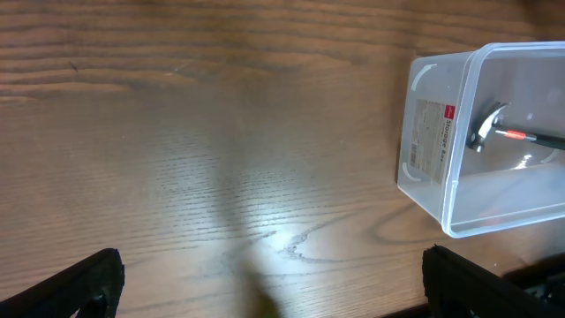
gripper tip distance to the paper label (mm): 256
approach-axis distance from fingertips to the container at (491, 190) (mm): 290
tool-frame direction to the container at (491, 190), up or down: down
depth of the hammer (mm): 374
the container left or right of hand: right
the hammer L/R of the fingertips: right
